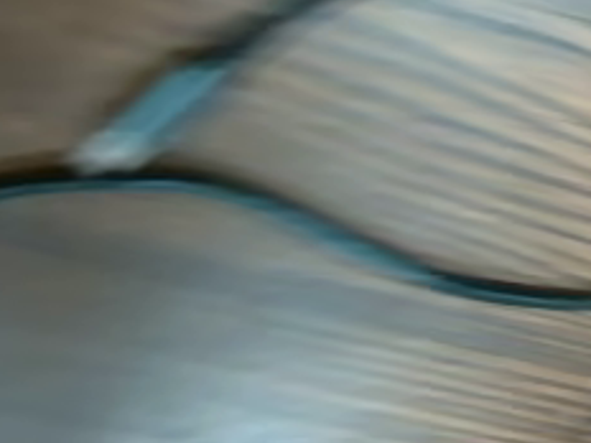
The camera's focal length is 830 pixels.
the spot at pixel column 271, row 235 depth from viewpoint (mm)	189
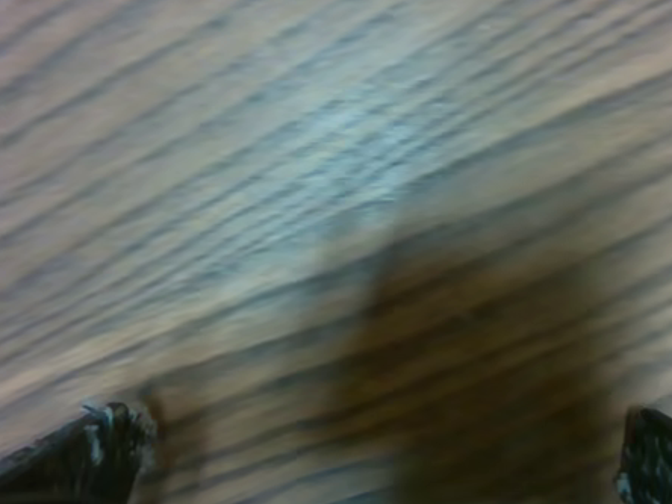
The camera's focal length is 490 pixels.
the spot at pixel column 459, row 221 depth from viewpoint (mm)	96
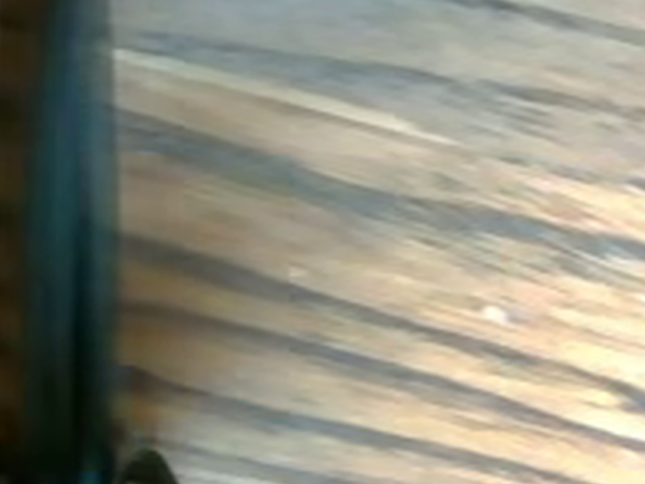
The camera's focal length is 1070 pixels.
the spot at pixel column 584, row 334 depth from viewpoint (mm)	106
